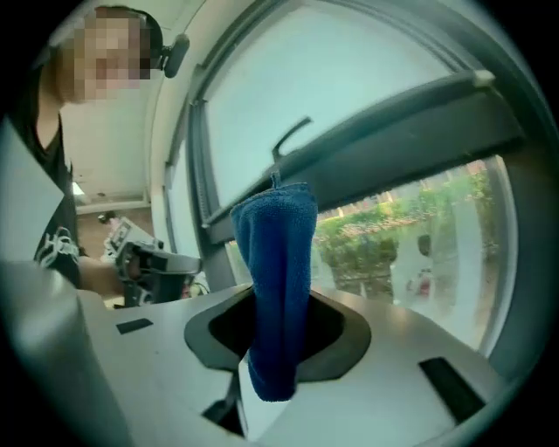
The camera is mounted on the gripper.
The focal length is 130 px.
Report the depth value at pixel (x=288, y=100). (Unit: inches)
11in

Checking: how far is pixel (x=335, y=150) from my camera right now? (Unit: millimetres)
182mm

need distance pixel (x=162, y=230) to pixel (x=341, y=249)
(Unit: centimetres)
332cm

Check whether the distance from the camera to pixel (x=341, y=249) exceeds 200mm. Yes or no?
Yes

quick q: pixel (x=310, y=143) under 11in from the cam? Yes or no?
Yes

